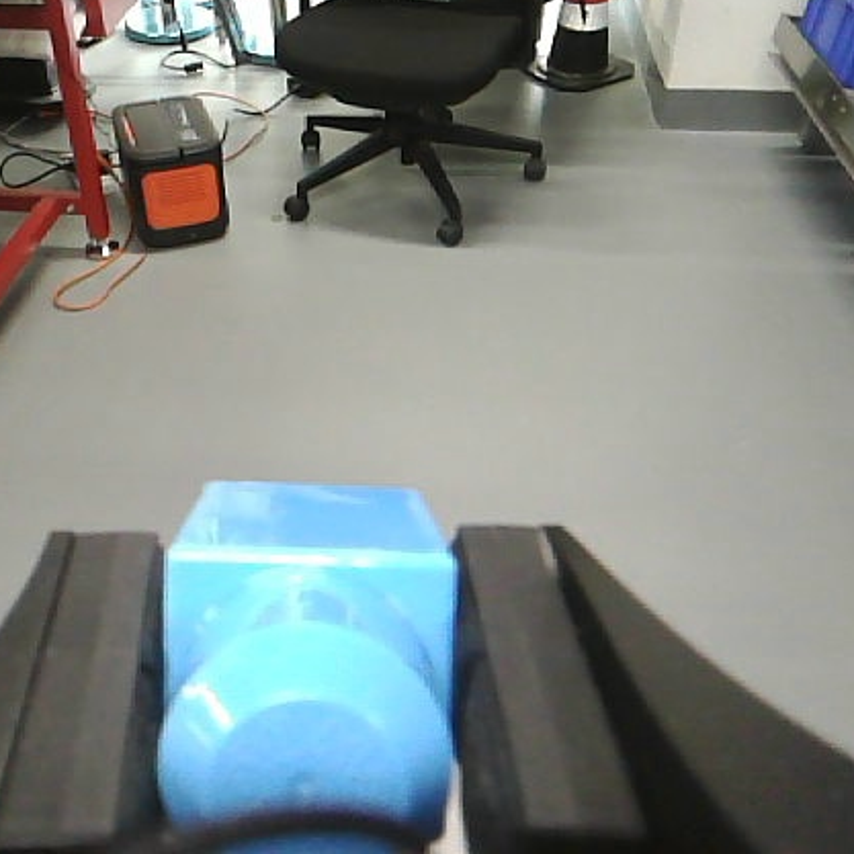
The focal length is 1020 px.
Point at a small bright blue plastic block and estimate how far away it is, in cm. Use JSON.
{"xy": [304, 691], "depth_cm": 8.8}
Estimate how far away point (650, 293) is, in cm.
210.5
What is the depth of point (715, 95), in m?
2.62
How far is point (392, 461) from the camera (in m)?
1.74
